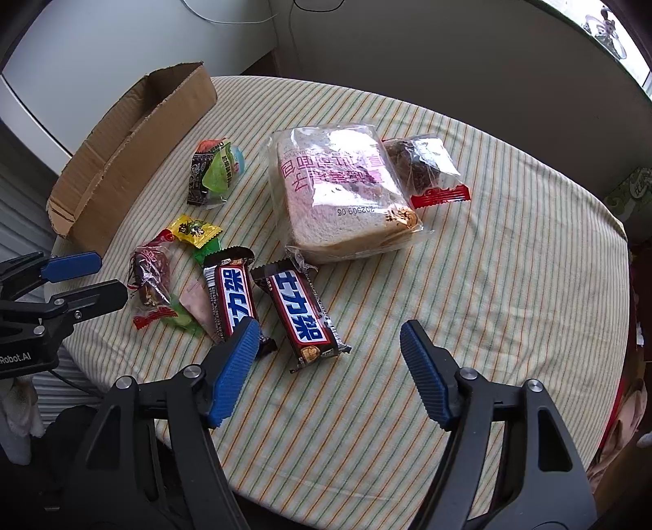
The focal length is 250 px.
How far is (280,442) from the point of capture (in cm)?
13.7

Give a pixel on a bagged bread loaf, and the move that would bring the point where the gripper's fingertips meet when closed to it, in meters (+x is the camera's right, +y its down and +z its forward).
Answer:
[346,196], offset (0.009, -0.074, 0.025)

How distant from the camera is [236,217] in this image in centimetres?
19.7

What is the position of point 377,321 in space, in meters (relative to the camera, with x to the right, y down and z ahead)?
(0.032, 0.045, 0.163)

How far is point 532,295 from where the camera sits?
0.154 meters

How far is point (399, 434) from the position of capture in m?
0.134

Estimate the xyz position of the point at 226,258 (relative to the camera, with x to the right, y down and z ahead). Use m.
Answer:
(-0.077, 0.002, 0.174)

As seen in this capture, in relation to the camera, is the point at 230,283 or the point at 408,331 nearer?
the point at 408,331

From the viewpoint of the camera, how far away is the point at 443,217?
184mm

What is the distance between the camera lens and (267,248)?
7.33 inches

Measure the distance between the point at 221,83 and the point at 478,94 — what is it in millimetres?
565

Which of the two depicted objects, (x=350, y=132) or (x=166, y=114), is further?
(x=166, y=114)

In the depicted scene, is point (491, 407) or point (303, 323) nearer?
point (491, 407)

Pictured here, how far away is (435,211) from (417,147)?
54 mm

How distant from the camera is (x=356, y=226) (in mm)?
149

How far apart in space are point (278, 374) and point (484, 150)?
276mm

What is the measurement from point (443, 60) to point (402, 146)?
476mm

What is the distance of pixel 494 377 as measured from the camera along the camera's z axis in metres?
0.138
